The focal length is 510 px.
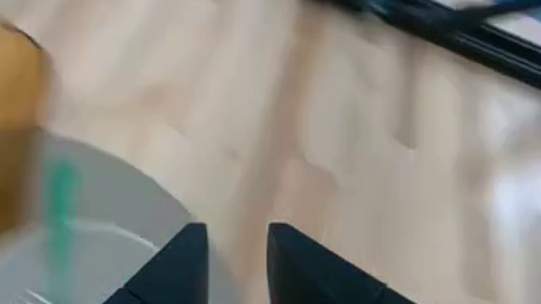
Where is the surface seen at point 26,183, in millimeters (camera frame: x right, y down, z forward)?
(-148, 19, 292)

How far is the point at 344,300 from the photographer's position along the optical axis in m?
0.073

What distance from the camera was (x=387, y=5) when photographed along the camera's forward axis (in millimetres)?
720

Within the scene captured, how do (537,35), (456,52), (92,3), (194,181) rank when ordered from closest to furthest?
(194,181), (92,3), (456,52), (537,35)

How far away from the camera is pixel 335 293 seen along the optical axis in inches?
2.96

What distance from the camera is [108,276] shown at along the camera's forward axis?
0.344 m

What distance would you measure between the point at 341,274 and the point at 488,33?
0.772 m

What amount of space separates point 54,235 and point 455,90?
547 mm

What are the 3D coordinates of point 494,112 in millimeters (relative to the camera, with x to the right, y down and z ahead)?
(278, -49, 690)

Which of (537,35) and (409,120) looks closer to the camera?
(409,120)

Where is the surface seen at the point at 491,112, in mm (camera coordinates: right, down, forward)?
(273, -49, 688)

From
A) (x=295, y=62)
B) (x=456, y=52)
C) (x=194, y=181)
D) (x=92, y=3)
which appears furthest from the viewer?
(x=456, y=52)

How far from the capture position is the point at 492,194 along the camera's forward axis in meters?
0.592

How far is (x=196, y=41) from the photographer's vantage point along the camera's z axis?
22.57 inches

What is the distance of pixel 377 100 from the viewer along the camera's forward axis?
0.624 m

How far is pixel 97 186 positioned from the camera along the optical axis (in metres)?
0.420

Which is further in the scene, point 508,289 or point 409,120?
point 409,120

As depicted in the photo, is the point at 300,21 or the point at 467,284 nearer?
the point at 467,284

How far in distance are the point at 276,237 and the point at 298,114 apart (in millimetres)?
467

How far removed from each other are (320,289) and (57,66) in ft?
1.543

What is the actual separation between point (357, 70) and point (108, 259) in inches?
16.30

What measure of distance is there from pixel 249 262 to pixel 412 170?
22.8 cm

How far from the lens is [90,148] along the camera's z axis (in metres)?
0.436
